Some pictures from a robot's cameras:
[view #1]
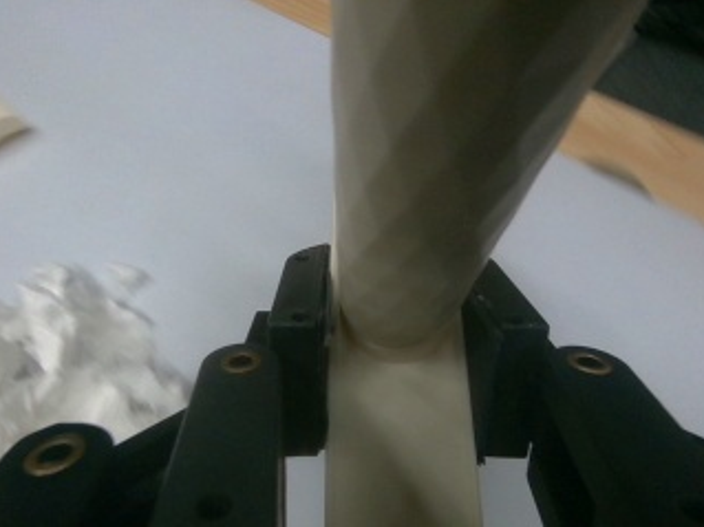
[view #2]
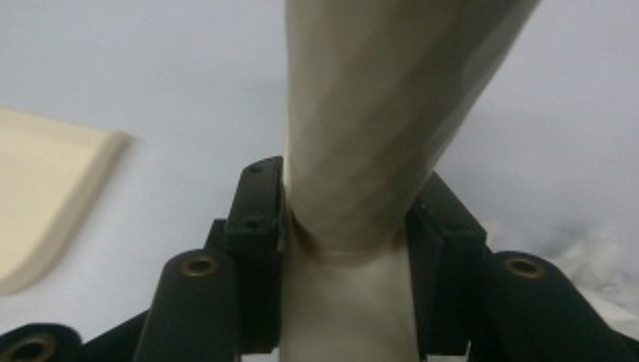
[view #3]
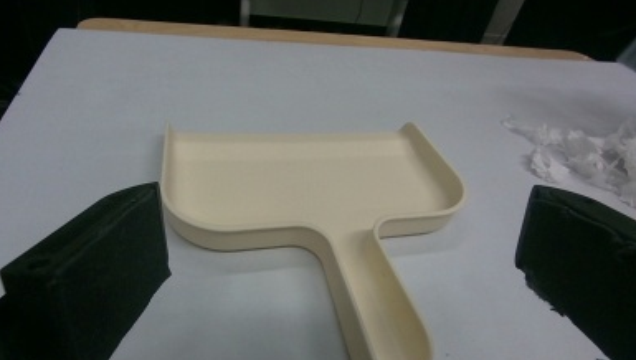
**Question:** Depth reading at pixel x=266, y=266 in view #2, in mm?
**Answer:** Its depth is about 78 mm.

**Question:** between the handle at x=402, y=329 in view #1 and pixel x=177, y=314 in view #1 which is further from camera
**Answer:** Farther: pixel x=177, y=314 in view #1

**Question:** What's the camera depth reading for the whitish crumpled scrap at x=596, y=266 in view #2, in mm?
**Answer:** Roughly 180 mm from the viewpoint.

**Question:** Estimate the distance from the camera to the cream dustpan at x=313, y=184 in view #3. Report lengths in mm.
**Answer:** Roughly 222 mm.

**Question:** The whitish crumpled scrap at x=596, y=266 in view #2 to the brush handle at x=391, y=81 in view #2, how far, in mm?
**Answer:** About 172 mm.

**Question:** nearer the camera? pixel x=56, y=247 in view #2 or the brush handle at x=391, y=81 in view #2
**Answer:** Going with the brush handle at x=391, y=81 in view #2.

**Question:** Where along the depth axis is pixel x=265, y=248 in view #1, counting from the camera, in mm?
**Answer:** It's 237 mm away.

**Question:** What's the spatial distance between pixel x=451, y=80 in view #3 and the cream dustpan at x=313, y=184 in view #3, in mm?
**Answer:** Around 256 mm, point to point.

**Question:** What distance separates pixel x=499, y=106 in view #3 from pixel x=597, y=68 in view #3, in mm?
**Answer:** It's about 291 mm.

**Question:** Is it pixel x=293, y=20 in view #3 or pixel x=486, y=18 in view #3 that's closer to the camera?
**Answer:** Pixel x=293, y=20 in view #3 is closer to the camera.

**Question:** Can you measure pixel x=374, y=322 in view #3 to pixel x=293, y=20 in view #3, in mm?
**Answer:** Approximately 1789 mm.

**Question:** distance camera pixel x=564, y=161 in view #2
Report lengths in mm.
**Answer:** 202 mm, roughly.

